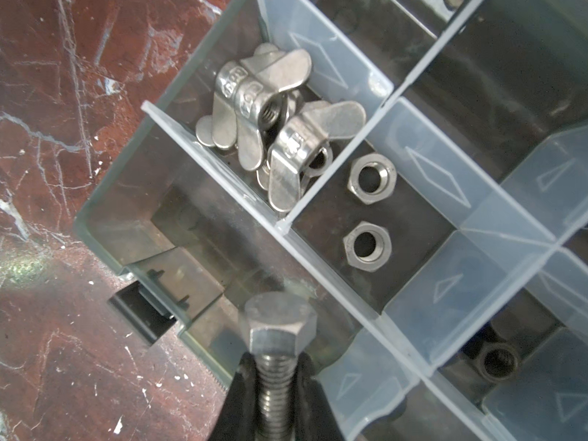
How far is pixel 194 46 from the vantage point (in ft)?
0.493

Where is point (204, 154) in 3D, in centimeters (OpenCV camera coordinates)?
(-3.9, -2.6, 10.3)

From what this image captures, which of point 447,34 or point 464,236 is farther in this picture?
point 464,236

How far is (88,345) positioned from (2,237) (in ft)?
0.315

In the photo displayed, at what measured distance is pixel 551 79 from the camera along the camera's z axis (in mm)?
121

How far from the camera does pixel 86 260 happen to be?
0.521 feet

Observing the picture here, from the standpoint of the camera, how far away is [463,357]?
5.83 inches

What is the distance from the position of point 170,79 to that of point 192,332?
0.142 metres

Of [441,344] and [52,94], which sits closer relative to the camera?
[441,344]

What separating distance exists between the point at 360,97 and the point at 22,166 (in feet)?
0.733

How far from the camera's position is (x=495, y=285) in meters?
0.098

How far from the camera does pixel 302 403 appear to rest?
6.4 cm

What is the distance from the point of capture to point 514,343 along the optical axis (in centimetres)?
14.9

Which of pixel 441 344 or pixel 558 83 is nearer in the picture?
pixel 441 344

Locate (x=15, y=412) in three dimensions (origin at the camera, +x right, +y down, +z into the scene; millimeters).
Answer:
(-208, 135, 166)

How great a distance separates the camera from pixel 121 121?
0.154 m

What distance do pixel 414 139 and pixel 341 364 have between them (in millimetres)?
114

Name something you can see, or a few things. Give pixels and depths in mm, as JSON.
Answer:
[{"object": "silver hex-head screw", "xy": [278, 332], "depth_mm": 74}, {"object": "black nut", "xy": [497, 360], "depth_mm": 142}]
